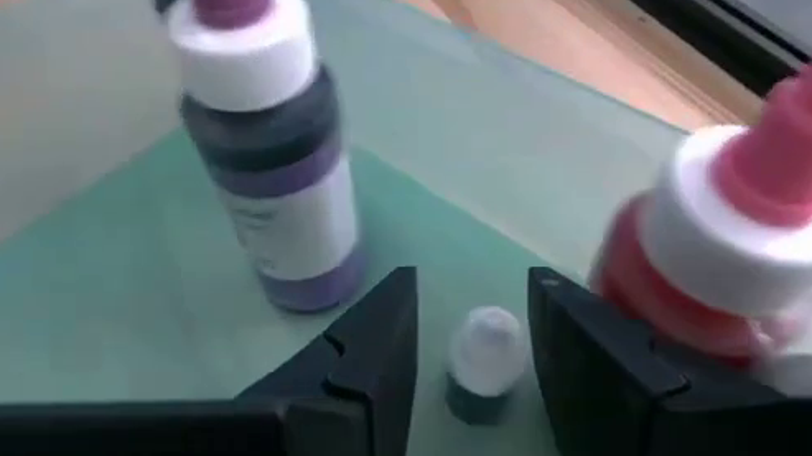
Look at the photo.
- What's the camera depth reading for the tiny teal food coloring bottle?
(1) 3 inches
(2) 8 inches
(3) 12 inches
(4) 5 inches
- 4
